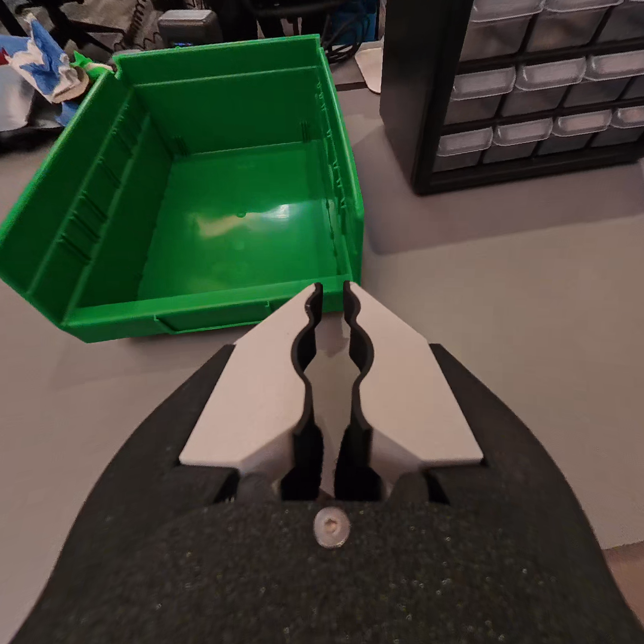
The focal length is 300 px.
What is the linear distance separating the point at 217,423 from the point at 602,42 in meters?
0.38

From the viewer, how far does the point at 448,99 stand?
0.24m

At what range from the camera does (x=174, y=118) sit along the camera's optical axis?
1.170 feet

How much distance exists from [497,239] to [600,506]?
0.22 meters

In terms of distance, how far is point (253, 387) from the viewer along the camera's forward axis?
0.08 meters

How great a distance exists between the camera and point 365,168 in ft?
1.16

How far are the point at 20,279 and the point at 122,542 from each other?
20.8cm

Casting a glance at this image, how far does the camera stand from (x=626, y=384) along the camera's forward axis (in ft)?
0.67

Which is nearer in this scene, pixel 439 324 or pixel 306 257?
pixel 439 324

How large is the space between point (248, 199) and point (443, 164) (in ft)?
0.69

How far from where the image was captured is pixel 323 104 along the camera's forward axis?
0.29 m

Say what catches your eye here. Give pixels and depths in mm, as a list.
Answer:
- black cabinet [413,87]: 267 mm
- grey counter [483,327]: 235 mm
- green bin [94,199]: 253 mm

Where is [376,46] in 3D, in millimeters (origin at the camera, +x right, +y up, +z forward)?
(101, 497, 528)

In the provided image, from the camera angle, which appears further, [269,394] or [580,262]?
[580,262]

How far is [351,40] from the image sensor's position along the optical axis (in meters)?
1.64

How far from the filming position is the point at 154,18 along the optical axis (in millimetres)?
2314

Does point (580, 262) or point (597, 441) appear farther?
point (580, 262)

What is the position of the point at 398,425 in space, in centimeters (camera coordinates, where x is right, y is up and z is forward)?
(1.8, -2.4, 7.0)
